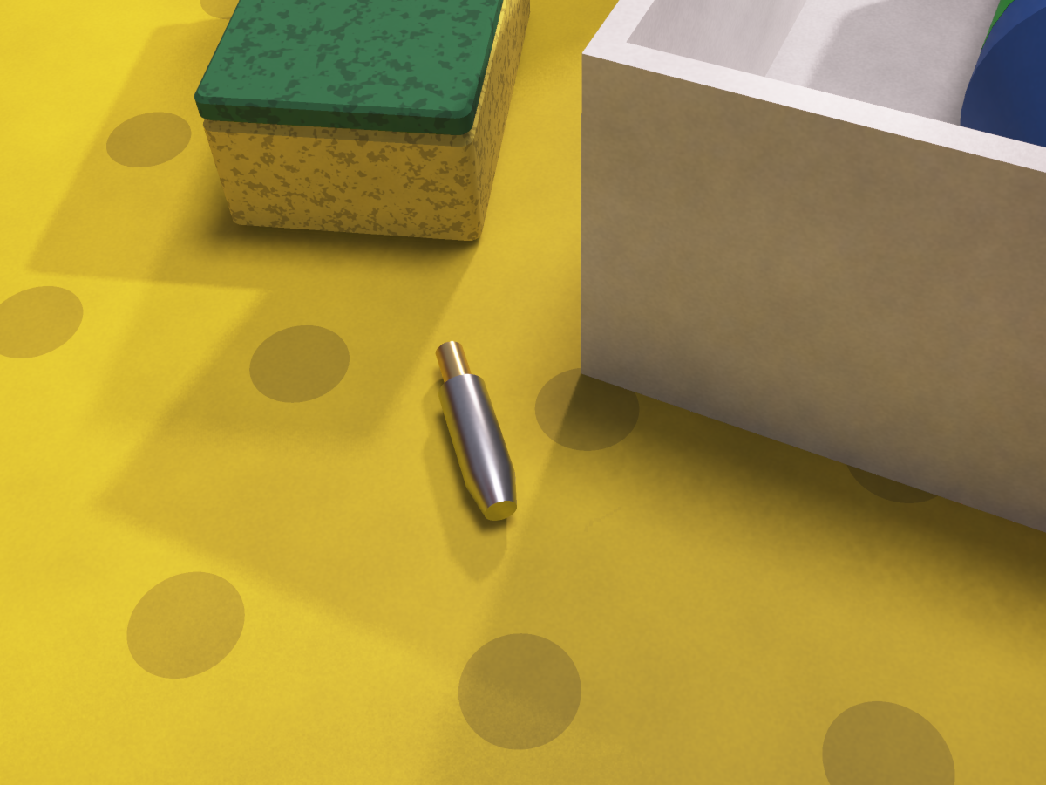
**Question:** The plug at column 476, row 434 and the point at column 734, row 66: how much farther off is the second one?
(A) 8 mm (B) 35 mm (C) 13 mm (D) 21 mm
**Answer:** (B) 35 mm

**Question:** Estimate the real-world distance between the point at column 829, row 406 and the plug at column 476, row 434.
(A) 63 mm (B) 133 mm (C) 30 mm
**Answer:** (A) 63 mm

**Question:** Please compute the straight-line distance between the point at column 734, row 66 and the point at column 995, row 25.
(A) 51 mm (B) 74 mm
**Answer:** (A) 51 mm

**Question:** what depth is the point at column 847, row 501 at
(A) 212 mm (B) 822 mm (C) 417 mm (D) 1619 mm
**Answer:** (A) 212 mm

**Question:** which of the point at column 829, row 406 and the point at column 413, row 6 does the camera see from farther away
(A) the point at column 829, row 406 (B) the point at column 413, row 6
**Answer:** (B) the point at column 413, row 6

**Question:** For the point at column 995, row 25 and the point at column 592, row 675, whose distance to the camera is larger?
(A) the point at column 592, row 675 (B) the point at column 995, row 25
**Answer:** (B) the point at column 995, row 25

**Question:** Quick one: depth of the point at column 278, row 300?
(A) 247 mm (B) 800 mm (C) 445 mm
**Answer:** (A) 247 mm

